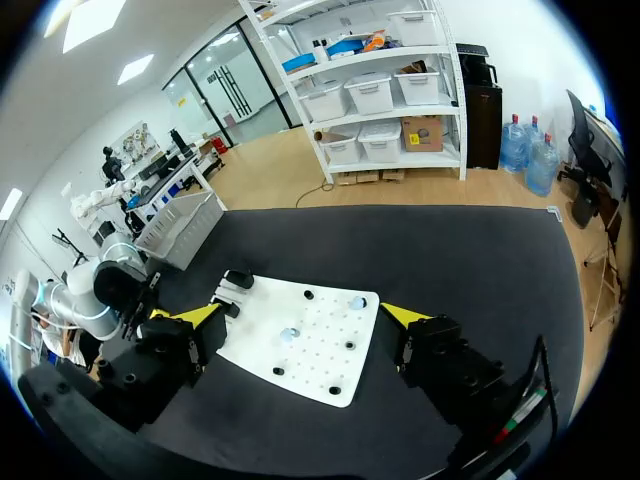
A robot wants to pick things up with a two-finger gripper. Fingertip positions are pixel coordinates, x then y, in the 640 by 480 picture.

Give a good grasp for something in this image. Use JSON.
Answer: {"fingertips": [[226, 284], [261, 278]]}

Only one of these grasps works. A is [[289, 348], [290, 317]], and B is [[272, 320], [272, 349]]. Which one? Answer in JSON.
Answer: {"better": "A", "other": "misses"}

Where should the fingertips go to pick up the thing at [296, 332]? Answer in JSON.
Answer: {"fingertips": [[288, 344], [289, 321]]}

